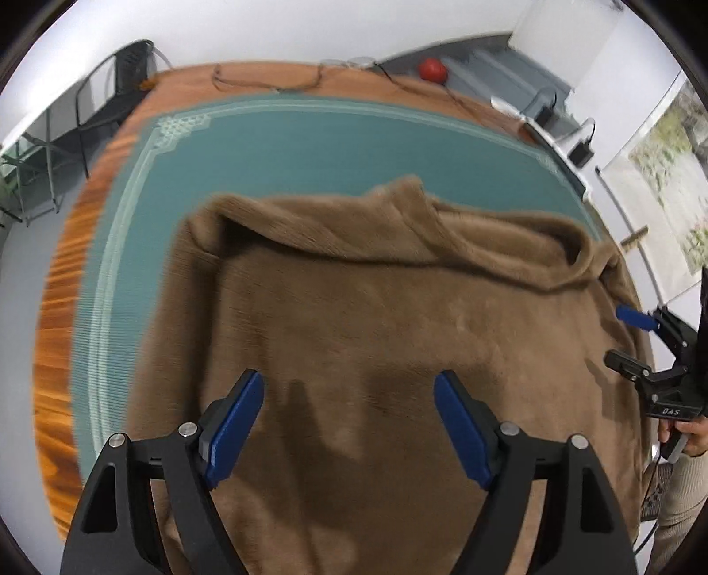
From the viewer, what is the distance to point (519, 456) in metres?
0.06

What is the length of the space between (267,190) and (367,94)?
0.30 m

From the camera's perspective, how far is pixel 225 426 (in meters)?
0.07

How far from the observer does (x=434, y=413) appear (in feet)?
0.54

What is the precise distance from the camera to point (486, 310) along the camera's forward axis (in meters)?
0.20

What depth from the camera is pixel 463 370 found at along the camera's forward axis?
180 mm

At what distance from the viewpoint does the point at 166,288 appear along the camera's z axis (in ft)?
0.46

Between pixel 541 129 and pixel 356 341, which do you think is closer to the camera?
pixel 356 341

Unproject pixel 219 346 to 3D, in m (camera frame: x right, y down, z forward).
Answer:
(-0.081, 0.029, 0.155)

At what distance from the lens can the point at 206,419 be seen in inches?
2.95

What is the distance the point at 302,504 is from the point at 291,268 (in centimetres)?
15.7

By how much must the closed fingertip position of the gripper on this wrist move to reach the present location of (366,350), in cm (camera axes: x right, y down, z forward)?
(1.1, -0.3, 4.4)

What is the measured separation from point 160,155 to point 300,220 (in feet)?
0.77

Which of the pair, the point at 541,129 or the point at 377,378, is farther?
the point at 541,129

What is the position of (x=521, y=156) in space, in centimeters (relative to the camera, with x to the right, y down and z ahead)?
(33.1, -27.8, 38.9)

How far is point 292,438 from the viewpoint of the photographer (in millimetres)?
144

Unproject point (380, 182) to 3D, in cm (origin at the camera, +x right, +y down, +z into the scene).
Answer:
(3.3, -12.4, 26.3)

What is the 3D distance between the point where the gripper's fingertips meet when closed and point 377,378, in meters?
0.04

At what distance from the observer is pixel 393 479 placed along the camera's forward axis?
14.4 centimetres

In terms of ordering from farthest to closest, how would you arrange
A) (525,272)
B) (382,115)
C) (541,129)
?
(541,129) > (382,115) > (525,272)

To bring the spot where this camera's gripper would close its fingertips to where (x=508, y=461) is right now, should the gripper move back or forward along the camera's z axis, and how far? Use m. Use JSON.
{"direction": "back", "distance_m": 0.074}

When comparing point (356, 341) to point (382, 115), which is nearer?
point (356, 341)

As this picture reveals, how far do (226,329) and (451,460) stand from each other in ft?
0.57

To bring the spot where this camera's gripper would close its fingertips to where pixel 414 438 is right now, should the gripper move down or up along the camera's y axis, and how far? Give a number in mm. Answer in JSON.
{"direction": "down", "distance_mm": 54}

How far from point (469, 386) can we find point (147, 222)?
0.31m

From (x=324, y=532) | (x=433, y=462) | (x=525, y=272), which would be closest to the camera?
(x=324, y=532)

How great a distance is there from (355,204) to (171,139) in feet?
0.91
